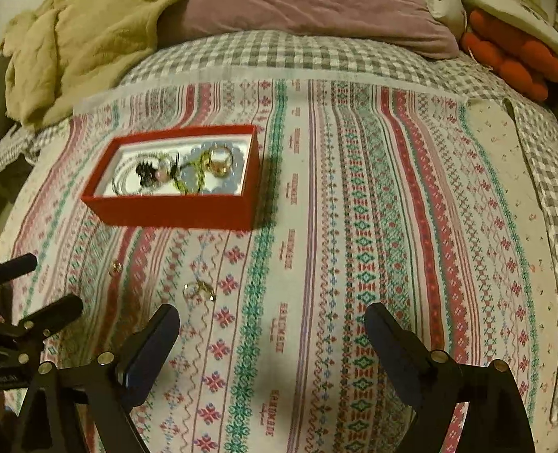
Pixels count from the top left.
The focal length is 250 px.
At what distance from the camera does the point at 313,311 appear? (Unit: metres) 0.19 m.
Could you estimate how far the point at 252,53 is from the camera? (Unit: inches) 14 in.
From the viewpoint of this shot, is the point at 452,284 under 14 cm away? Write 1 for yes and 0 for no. 0
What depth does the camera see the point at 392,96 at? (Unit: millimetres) 321 mm.
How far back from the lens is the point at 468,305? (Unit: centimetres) 18 cm.
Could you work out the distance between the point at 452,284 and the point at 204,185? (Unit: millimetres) 254 mm.
